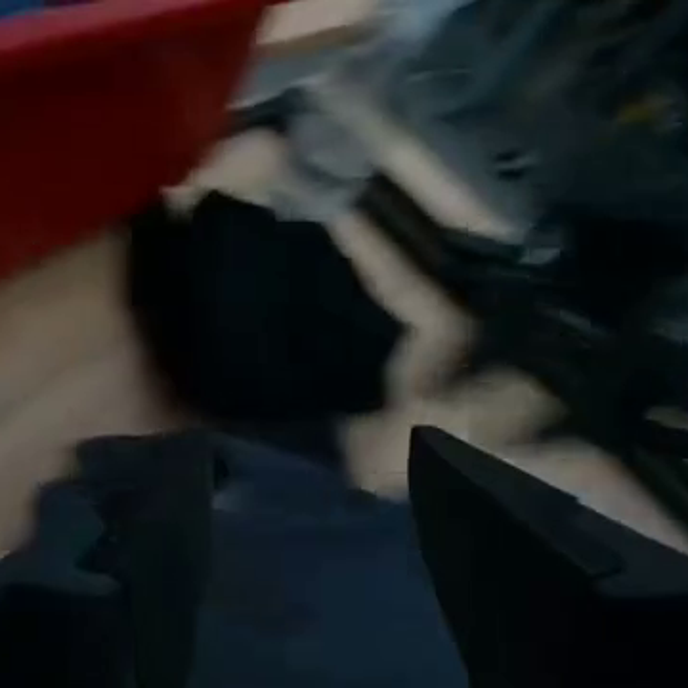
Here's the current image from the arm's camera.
- the black fabric at [268, 333] width, estimated: 0.212m
- camera range to the black fabric at [268, 333]: 0.487m
